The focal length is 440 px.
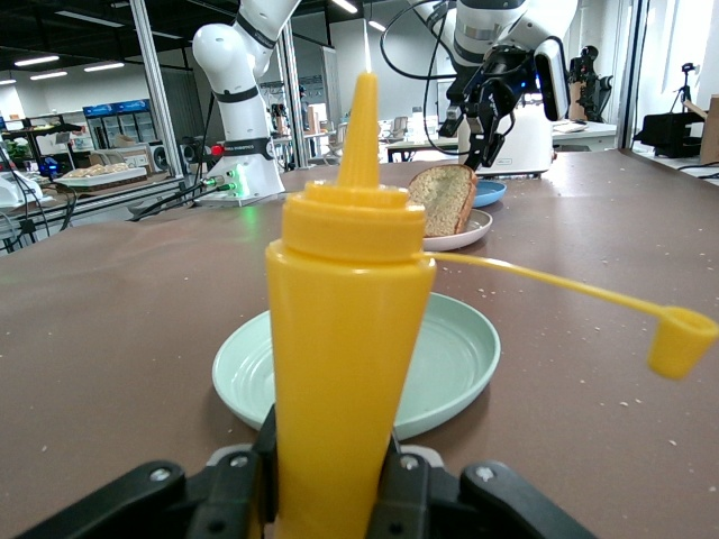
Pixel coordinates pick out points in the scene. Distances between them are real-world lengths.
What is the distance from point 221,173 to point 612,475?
1.052 metres

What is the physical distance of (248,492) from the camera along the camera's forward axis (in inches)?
4.07

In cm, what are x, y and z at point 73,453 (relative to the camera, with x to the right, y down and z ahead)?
(-17.6, 11.1, 26.2)

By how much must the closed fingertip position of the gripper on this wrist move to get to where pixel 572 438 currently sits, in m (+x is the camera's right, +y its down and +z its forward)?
(0.127, 0.033, 0.074)

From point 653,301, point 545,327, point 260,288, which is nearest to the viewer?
point 545,327

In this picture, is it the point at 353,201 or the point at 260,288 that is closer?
the point at 353,201

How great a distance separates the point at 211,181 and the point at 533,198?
745mm

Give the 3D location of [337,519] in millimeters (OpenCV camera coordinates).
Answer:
(-7, 67, 117)

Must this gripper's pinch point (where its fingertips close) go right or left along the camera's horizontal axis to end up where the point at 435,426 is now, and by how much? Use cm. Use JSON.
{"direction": "right", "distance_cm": 5.0}

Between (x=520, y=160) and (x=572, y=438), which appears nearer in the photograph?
(x=572, y=438)

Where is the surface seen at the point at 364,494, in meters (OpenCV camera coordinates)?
(0.001, 0.059, 0.115)

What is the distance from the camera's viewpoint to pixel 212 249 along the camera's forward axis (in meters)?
0.682

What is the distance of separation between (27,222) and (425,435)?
5.148 ft

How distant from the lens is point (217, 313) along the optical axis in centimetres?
44.5

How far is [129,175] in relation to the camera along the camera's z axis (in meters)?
1.884

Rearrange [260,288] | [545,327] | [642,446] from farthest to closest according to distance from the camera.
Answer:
1. [260,288]
2. [545,327]
3. [642,446]

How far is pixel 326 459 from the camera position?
0.108 m

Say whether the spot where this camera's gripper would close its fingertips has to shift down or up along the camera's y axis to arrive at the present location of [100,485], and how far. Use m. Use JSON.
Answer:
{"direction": "down", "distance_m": 0.058}

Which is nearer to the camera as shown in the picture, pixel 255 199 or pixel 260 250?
pixel 260 250

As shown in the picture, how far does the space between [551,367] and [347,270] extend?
0.265 m

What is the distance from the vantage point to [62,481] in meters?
0.241

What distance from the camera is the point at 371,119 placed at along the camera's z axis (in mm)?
85

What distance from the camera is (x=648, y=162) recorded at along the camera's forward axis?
1.156 metres

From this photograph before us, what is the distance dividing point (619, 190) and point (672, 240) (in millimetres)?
353

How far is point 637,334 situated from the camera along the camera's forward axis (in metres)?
0.337

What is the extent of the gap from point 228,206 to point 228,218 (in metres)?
0.168

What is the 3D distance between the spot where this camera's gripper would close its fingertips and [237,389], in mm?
136
